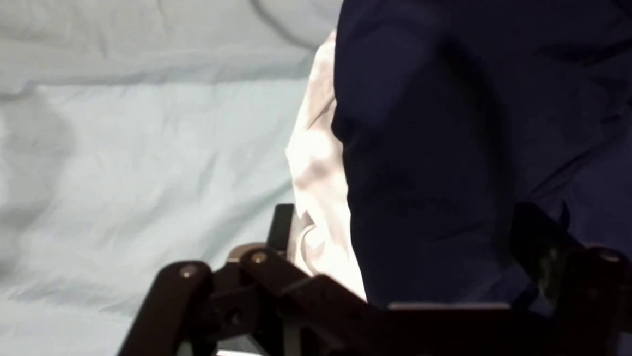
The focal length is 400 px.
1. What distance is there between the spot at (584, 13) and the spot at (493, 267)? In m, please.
0.125 m
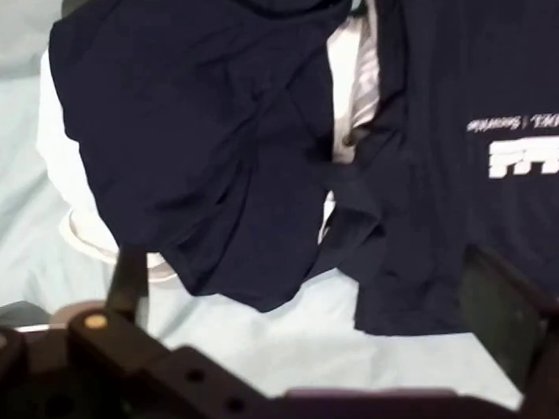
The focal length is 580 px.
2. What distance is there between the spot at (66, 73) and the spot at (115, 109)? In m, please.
0.040 m
